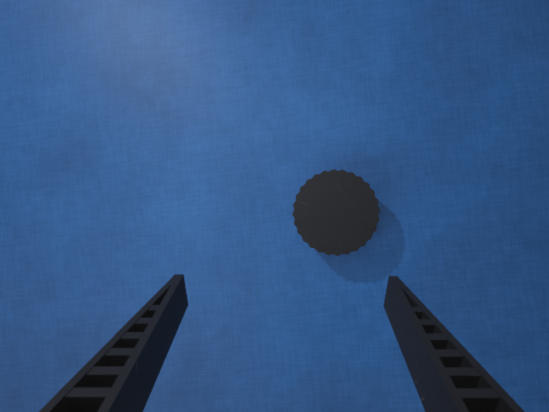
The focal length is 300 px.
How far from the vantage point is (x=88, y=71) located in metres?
0.22

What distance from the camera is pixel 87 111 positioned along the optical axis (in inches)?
8.73

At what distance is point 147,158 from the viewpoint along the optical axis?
8.42 inches

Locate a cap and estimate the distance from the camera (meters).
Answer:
[335, 212], 0.175 meters

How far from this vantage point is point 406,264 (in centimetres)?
18.5

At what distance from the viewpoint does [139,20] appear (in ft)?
0.72

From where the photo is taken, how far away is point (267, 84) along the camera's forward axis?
0.20m

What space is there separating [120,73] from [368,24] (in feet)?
0.57

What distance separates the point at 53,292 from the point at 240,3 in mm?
241

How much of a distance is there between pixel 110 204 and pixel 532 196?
0.28 m

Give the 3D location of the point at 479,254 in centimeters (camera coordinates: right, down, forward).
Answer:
(12.9, 3.1, 17.9)

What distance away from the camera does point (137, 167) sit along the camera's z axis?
21.5 centimetres

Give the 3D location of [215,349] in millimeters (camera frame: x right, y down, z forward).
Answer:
(-39, 96, 202)

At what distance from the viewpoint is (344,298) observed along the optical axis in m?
0.19

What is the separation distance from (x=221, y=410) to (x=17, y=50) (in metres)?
0.29
